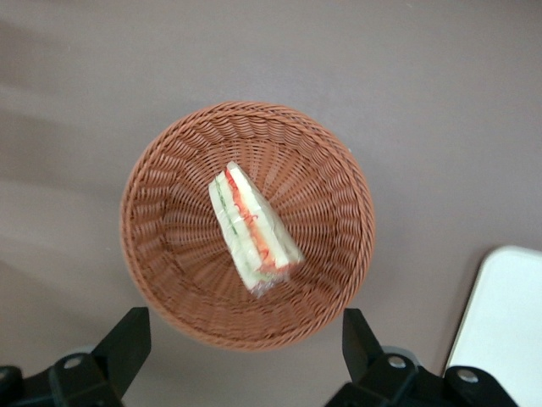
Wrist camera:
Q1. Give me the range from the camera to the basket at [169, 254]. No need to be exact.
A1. approx. 0.42m

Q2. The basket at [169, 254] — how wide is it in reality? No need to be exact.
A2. approx. 0.29m

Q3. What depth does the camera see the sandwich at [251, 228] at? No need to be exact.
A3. approx. 0.33m

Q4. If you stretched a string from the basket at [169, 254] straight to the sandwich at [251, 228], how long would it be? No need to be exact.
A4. approx. 0.15m

